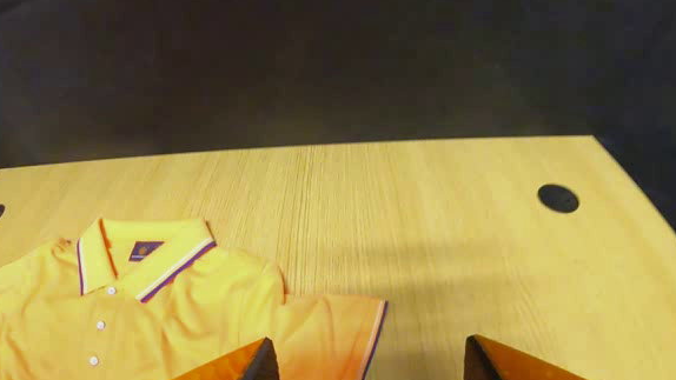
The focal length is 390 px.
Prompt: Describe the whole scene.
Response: A short-sleeved polo shirt is laid out on the left side of a light wood-grain table, with its collar towards the far edge. The right side of the table is mostly bare apart from a round black fitting, and the background is dark. The tips of two gripper fingers show at the bottom of the view.

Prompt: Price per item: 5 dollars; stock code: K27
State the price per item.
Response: 5 dollars

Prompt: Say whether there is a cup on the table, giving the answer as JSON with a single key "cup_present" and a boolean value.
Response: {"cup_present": false}

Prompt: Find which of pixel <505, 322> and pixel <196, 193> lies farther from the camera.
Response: pixel <196, 193>

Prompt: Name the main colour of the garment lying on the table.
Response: The garment is mainly yellow.

